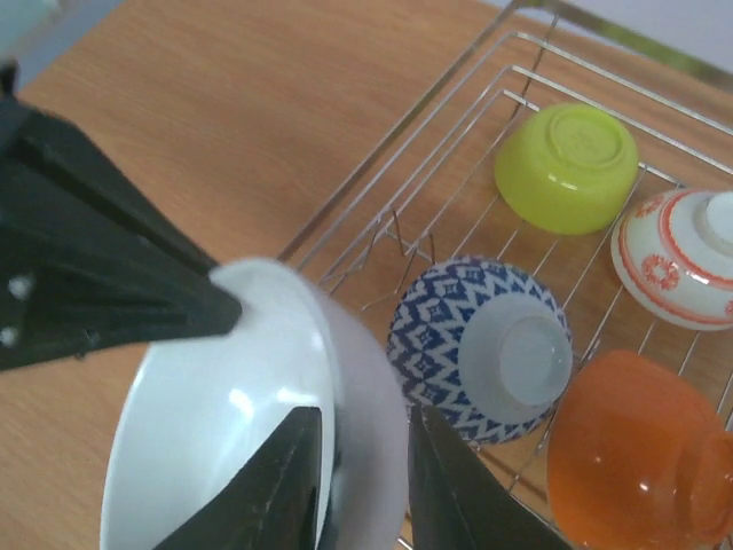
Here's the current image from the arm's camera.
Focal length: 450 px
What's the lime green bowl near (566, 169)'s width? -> Something like 0.102 meters.
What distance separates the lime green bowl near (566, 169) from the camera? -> The lime green bowl near (566, 169) sits about 0.336 meters away.
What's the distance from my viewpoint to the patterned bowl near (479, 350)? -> Roughly 0.229 meters.
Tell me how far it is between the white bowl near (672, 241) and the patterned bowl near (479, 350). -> I get 0.189 meters.
